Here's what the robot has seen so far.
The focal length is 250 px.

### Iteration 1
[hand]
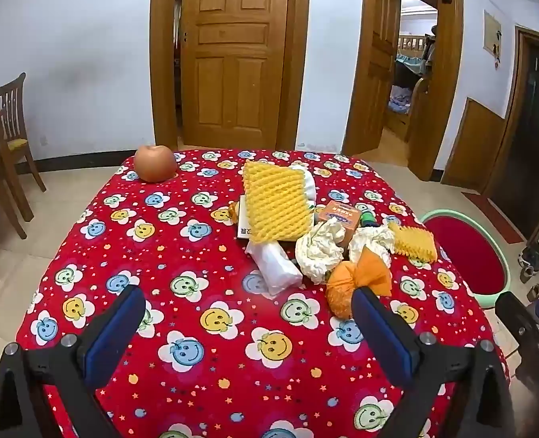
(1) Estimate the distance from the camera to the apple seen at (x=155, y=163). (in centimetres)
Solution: Around 36.6 centimetres
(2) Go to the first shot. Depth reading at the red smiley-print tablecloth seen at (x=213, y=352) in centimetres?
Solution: Around 17.8 centimetres

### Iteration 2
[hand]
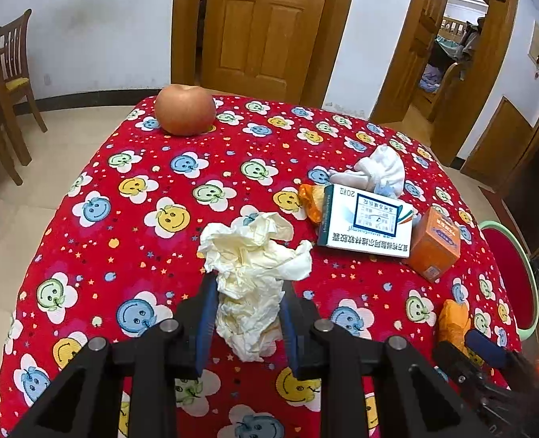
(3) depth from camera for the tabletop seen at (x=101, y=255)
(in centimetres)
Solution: Around 15.3 centimetres
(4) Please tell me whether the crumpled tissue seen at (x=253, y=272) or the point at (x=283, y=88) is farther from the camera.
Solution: The point at (x=283, y=88)
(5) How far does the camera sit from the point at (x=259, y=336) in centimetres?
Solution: Around 10.7 centimetres
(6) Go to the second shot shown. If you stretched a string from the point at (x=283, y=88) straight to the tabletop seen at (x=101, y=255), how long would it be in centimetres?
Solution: Around 170.5 centimetres

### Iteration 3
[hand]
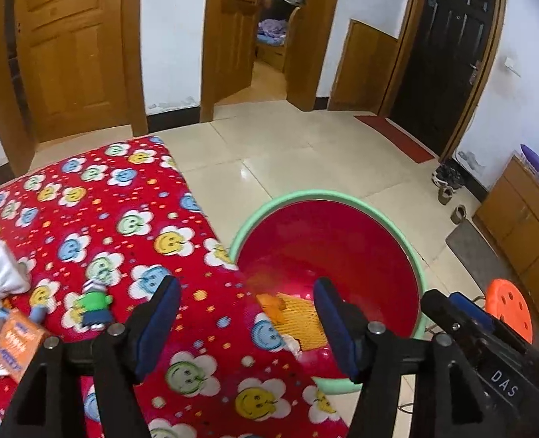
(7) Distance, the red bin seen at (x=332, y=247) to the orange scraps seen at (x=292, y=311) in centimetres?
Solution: Around 15.2 centimetres

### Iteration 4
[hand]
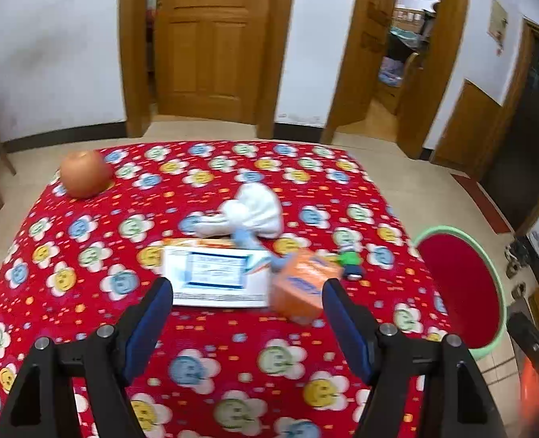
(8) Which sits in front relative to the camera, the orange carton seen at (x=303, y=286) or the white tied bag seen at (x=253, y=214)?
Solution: The orange carton

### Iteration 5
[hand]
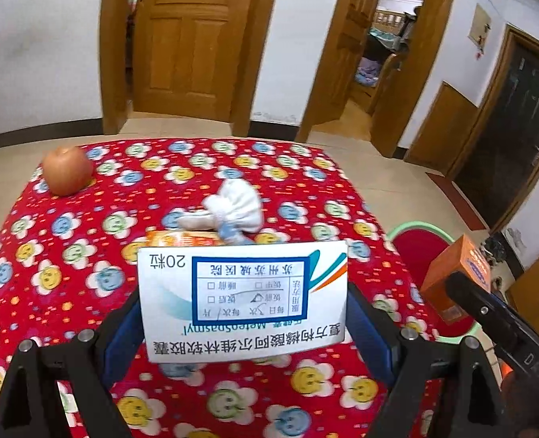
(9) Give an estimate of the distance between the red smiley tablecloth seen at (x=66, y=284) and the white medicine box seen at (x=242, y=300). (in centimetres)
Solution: Around 20.9 centimetres
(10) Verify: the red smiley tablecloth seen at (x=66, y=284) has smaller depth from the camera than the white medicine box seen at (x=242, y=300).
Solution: No
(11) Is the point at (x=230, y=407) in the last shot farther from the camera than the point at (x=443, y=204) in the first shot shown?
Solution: No
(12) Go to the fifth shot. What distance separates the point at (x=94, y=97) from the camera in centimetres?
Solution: Around 109.0 centimetres
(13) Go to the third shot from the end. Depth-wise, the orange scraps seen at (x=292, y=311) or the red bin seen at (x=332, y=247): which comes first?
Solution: The red bin
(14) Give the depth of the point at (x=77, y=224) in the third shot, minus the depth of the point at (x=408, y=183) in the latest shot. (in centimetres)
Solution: -155.2 centimetres
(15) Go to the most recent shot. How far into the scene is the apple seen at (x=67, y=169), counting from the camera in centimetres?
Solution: Around 22.7 centimetres
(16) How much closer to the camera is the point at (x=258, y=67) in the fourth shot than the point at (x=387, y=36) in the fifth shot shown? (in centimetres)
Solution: 114.8 centimetres
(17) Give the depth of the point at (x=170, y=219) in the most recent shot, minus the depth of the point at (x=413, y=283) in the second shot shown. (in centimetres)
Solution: 7.1 centimetres
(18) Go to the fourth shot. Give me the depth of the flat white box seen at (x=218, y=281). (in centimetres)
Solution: Around 19.3 centimetres
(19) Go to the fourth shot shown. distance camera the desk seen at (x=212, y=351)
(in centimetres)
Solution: Around 17.6 centimetres
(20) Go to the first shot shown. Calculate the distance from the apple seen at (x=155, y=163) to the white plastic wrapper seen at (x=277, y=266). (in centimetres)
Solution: Around 27.4 centimetres
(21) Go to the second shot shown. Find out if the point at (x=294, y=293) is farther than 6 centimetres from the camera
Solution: Yes
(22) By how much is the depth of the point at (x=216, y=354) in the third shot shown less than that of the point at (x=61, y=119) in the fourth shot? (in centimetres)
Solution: 98.9 centimetres
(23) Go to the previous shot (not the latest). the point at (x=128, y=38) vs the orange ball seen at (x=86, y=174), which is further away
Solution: The point at (x=128, y=38)
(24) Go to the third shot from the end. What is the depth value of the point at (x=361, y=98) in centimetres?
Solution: Around 208.9 centimetres
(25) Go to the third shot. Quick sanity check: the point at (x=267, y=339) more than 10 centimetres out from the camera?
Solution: Yes
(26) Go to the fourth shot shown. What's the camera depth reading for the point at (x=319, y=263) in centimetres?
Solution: Around 20.4 centimetres
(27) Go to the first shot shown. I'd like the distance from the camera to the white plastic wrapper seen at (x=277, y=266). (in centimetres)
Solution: Around 22.9 centimetres
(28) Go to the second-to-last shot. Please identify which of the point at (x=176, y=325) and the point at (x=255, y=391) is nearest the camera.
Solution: The point at (x=255, y=391)
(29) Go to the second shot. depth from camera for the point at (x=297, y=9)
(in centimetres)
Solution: Around 111.6 centimetres
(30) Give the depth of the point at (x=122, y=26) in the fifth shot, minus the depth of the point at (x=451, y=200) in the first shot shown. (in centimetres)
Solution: -76.3 centimetres
